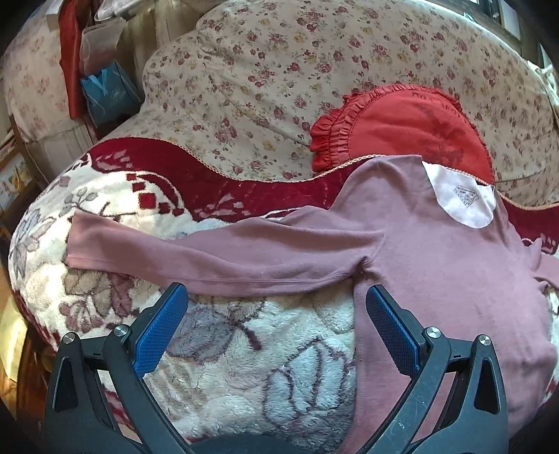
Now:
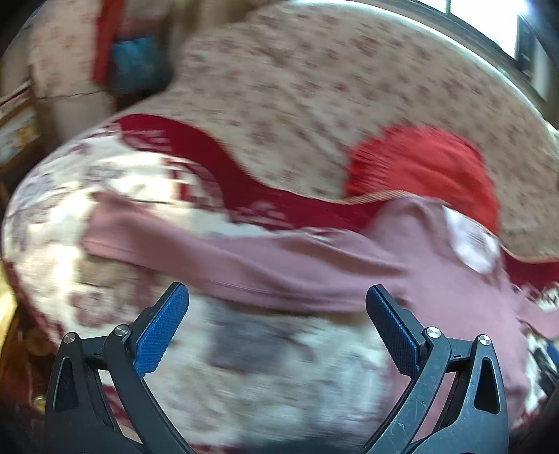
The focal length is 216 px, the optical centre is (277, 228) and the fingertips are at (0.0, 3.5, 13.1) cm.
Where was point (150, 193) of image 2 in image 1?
[117, 207]
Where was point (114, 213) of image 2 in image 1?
[86, 230]
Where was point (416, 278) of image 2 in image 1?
[391, 245]
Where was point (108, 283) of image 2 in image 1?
[88, 291]
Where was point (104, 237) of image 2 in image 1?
[81, 252]
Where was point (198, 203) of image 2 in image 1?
[160, 209]
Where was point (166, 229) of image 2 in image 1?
[132, 237]
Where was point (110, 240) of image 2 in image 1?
[86, 253]
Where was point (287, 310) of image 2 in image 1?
[242, 297]
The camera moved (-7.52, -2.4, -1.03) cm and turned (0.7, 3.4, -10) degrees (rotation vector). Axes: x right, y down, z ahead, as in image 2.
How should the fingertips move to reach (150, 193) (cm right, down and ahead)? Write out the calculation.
Match in image 1: (117, 207)
Lens distortion: too large to triangulate
Depth by eye ≈ 26.1 cm
Right of the camera ≈ -17.6 cm
Down from the camera ≈ -4.9 cm
From the fingertips = (right, down, depth) - fingertips = (-17.6, -4.9, 26.1) - (0.0, 3.5, 13.1) = (-17.6, -8.4, 13.0) cm
Between the fingers? no
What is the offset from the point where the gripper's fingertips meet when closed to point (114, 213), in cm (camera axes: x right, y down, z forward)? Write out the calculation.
Match in image 1: (86, 230)
Lens distortion: too large to triangulate
Depth by eye ≈ 21.2 cm
Right of the camera ≈ -20.3 cm
Down from the camera ≈ -1.8 cm
From the fingertips = (right, down, depth) - fingertips = (-20.3, -1.8, 21.2) - (0.0, 3.5, 13.1) = (-20.3, -5.3, 8.1) cm
Between the fingers? no
